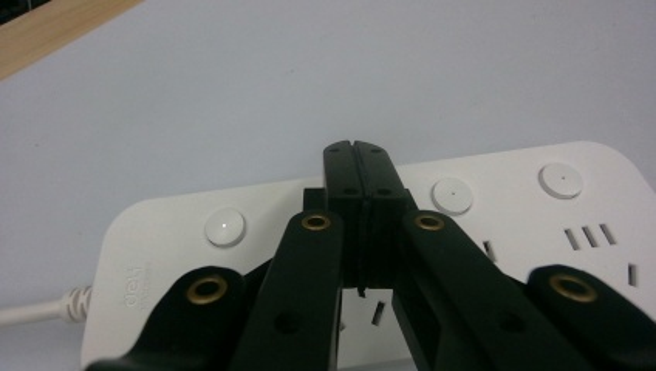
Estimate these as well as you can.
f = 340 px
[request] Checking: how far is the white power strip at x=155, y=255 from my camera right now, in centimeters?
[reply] The camera is 12.1 cm from the white power strip at x=155, y=255.
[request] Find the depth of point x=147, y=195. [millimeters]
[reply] Roughly 171 mm from the viewpoint.
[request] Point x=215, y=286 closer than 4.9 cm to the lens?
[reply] No
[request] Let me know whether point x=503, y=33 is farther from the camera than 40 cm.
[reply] No
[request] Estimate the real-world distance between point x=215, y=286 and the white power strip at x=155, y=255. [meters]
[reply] Close to 0.072 m.
